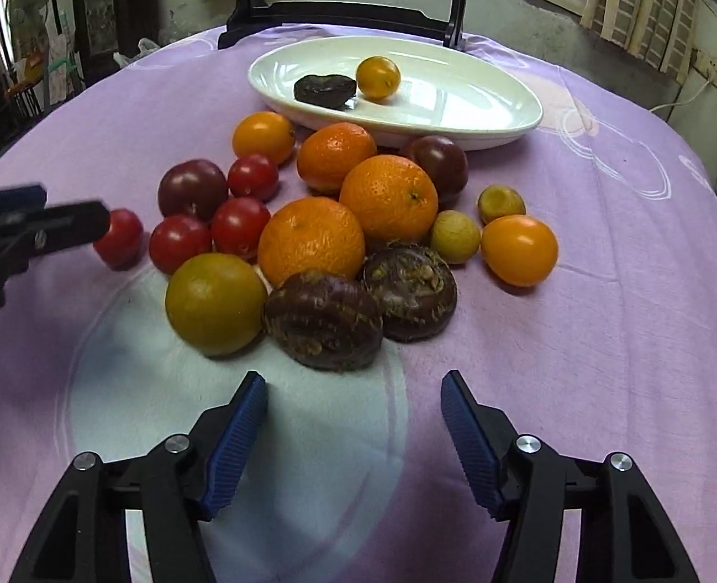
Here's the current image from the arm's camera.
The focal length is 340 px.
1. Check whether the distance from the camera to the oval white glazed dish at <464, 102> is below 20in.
Yes
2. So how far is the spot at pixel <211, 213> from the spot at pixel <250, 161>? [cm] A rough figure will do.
Approx. 4cm
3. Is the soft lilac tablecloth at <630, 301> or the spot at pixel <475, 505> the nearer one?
The spot at pixel <475, 505>
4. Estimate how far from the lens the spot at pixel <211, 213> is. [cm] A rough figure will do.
Approx. 16cm
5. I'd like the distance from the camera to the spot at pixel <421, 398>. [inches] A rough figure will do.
Approx. 5in
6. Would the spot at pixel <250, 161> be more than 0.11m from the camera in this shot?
Yes
